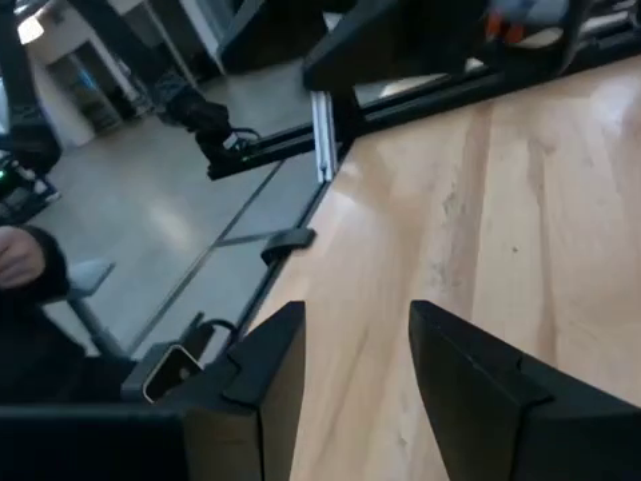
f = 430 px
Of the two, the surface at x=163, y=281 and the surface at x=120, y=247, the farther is the surface at x=120, y=247.
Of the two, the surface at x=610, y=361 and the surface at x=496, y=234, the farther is the surface at x=496, y=234.
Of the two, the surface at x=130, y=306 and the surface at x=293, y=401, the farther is the surface at x=130, y=306.
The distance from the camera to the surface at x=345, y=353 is 30 centimeters.
